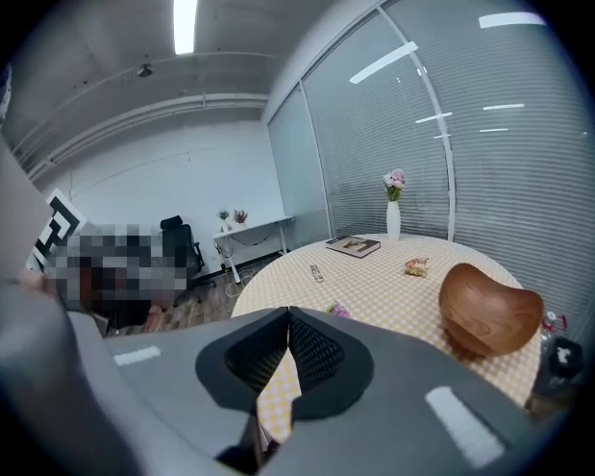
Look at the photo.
What's the distance between pixel (221,253) and pixel (235,278), in m? Roughly is fine.

0.5 m.

Estimate the distance between the camera and pixel (371,165). [m] Roughly is fine.

1.0 m.

Pixel (400,238) is how far from the camera, in m? Roughly is fine.

0.7 m.

Hey, which is nearer the camera, pixel (395,216) or pixel (221,253)?

Pixel (395,216).

What's the distance from my viewpoint to pixel (206,146), in m? Roughly is fine.

1.9 m.

Depth of pixel (235,278) from the viewer, in m? Roughly is fine.

2.1 m.

If I'm looking through this camera, how far away is pixel (285,189), in m? Roughly is fine.

2.2 m.

How far would I have to move to get from pixel (395,216) to pixel (206,146) in a straight line, in m? Roughly is fine.

2.7 m.

